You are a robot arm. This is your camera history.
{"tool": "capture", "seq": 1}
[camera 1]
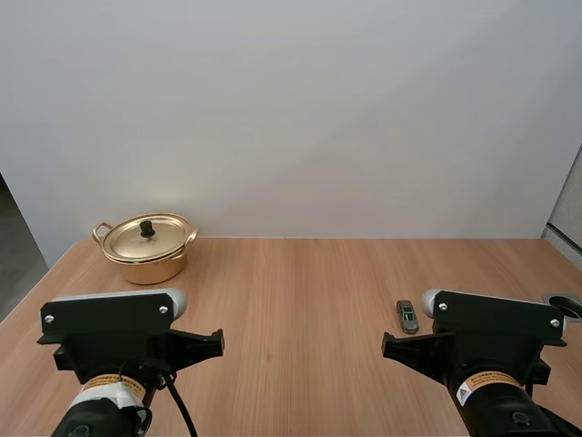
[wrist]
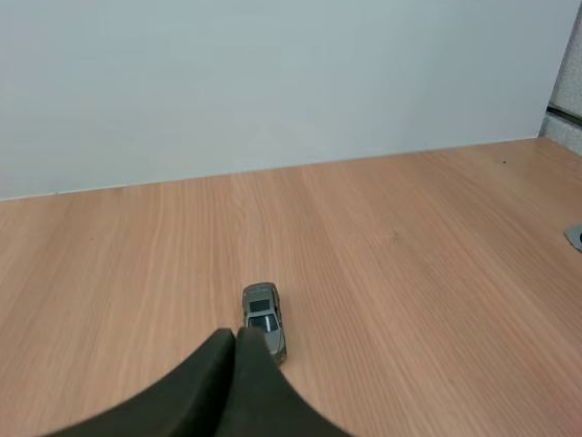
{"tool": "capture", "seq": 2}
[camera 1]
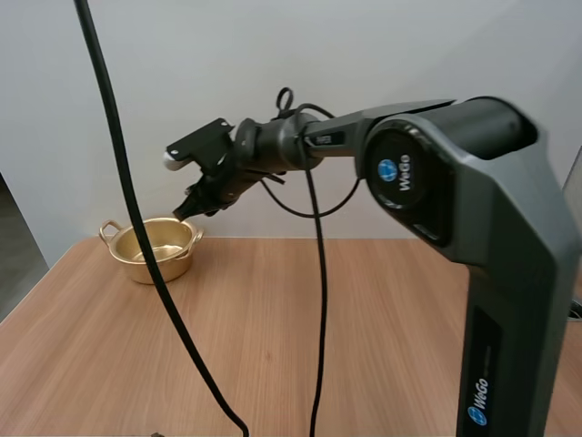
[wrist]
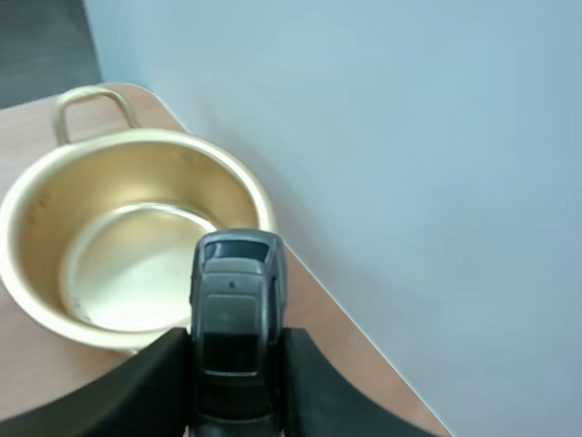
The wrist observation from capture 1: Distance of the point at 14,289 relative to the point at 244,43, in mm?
311
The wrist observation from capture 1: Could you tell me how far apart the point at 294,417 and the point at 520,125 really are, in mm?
569
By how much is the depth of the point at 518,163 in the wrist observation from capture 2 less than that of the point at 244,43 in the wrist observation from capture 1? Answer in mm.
250
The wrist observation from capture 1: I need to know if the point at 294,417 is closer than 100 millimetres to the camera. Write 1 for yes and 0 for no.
1
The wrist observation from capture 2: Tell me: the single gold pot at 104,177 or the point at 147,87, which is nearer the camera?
single gold pot at 104,177
